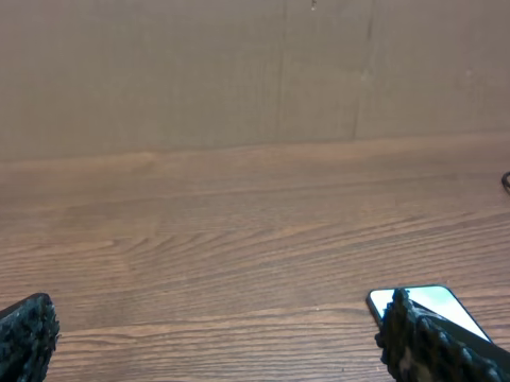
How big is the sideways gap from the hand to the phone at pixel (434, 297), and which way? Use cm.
right 18.2 centimeters

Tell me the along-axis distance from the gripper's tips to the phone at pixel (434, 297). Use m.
0.157 meters

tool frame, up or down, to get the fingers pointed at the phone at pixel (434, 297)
down

